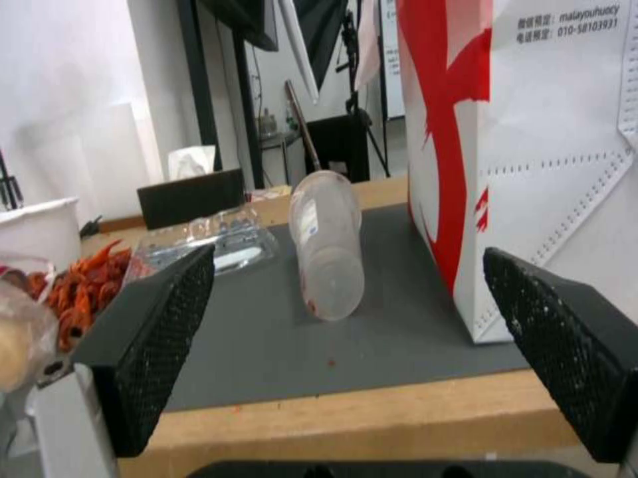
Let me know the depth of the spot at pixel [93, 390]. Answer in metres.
around 0.070 m

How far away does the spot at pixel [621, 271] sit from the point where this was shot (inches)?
around 7.9 in

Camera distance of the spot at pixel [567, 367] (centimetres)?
around 8.2 cm

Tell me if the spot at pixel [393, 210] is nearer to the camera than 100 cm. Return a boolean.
true

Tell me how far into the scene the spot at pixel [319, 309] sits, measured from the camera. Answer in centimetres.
around 29.7 cm

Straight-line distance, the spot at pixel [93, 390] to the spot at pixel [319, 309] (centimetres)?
around 23.4 cm

